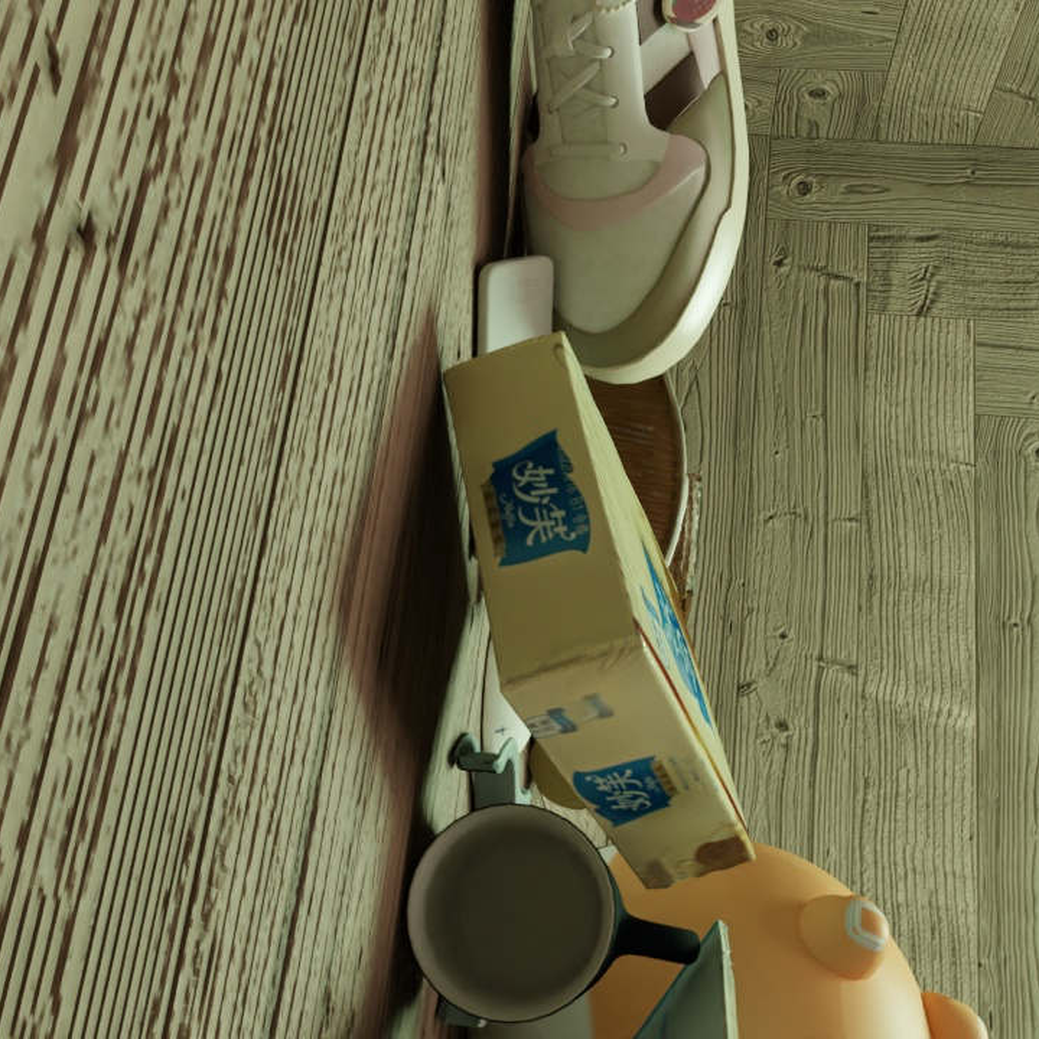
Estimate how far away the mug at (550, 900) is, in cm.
57.0
